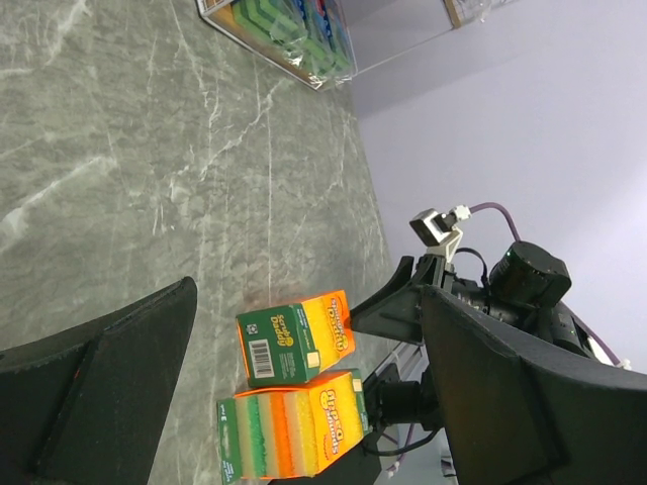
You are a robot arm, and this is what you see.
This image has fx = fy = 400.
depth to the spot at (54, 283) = 249 mm
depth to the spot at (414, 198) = 863 mm
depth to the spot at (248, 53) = 524 mm
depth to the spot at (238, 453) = 343 mm
